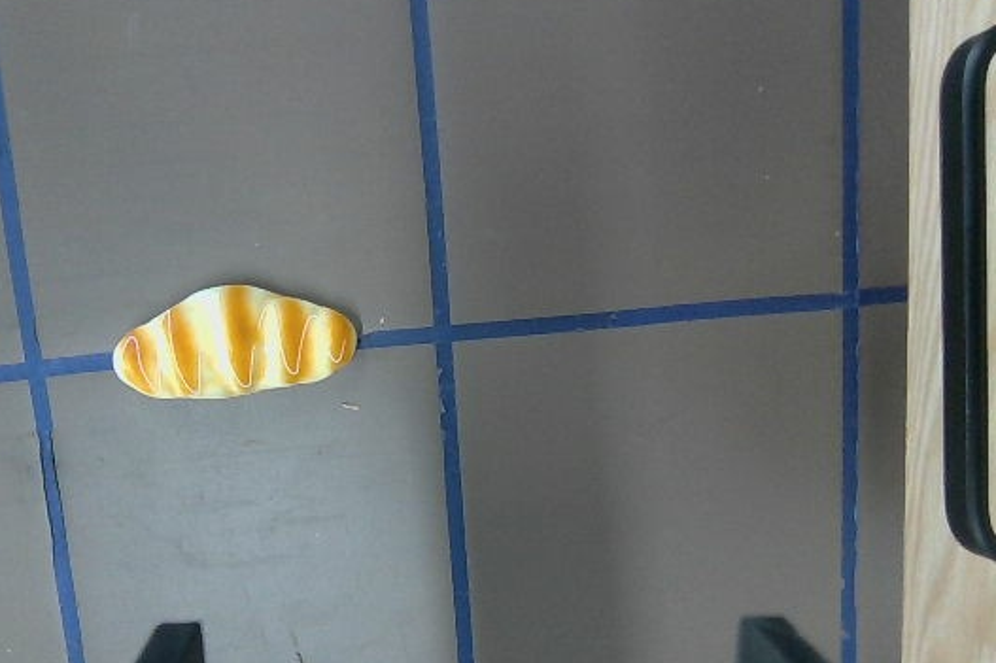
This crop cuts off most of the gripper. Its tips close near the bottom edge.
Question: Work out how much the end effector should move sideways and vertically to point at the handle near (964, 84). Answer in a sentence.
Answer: Before approaching the handle near (964, 84), the arm must first move 185 millimetres to the right and 125 millimetres up.

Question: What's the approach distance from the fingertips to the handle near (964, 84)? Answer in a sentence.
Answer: Ignoring sideways offset, the handle near (964, 84) is ahead of the fingertips along the gripper's pointing direction by 191 millimetres.

